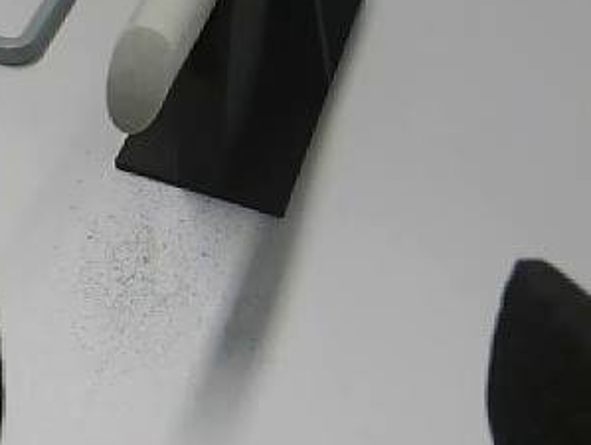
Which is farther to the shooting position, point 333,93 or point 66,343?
point 333,93

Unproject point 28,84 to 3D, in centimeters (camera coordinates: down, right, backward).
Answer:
(-6.4, -12.4, -44.4)

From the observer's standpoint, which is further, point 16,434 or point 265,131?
point 265,131

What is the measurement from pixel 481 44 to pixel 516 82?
0.093 feet

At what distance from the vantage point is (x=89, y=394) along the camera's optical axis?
36.4 centimetres

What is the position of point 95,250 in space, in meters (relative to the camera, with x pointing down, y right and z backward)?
(0.011, -0.082, -0.398)

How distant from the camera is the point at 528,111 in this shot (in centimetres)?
46.2

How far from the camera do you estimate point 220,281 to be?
0.395 meters

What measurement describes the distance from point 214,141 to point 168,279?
0.059 meters

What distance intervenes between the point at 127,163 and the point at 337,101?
4.08 inches

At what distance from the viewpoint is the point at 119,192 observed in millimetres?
416

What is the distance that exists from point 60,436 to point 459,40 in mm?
270

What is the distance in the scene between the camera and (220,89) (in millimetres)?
364

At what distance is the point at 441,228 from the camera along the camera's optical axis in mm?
420

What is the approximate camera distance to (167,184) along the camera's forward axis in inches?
16.53

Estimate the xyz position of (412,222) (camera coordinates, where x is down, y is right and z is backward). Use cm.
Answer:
(0.0, 5.0, -42.0)

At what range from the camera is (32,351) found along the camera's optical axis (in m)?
0.371

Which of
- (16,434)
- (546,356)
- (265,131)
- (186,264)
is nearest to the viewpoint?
(546,356)

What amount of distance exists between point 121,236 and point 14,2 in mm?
143

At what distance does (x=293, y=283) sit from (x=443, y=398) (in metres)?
0.073

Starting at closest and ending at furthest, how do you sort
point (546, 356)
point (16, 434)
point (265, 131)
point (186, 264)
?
point (546, 356)
point (16, 434)
point (186, 264)
point (265, 131)

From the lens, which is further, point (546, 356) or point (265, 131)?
point (265, 131)

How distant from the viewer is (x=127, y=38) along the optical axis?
26.7cm
